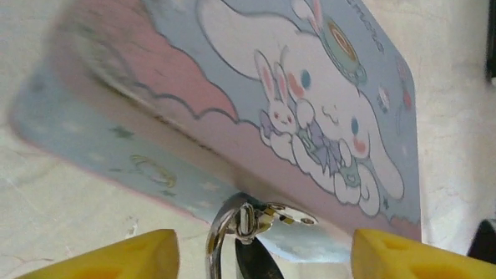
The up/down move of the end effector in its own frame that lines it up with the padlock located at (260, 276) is 26 millimetres down.
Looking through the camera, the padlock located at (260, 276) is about 113 millimetres away.
